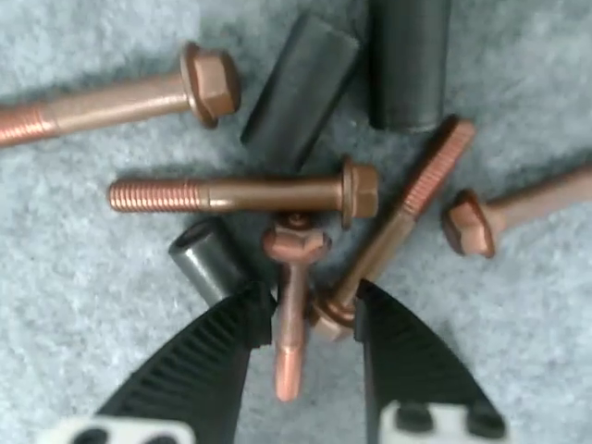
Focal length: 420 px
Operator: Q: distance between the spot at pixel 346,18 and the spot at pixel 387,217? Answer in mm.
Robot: 56 millimetres
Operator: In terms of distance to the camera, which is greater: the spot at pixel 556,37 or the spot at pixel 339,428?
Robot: It's the spot at pixel 339,428.
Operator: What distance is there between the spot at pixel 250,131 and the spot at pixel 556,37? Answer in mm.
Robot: 82 millimetres or so.
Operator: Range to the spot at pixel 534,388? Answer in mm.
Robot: It's about 154 millimetres away.
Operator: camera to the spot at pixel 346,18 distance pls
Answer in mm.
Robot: I'd say 108 millimetres.
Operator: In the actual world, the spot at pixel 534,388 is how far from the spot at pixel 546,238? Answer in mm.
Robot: Roughly 65 millimetres in a straight line.
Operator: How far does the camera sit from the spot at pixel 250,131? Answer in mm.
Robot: Maybe 109 millimetres.
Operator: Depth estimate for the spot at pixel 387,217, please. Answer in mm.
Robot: Depth: 126 millimetres.
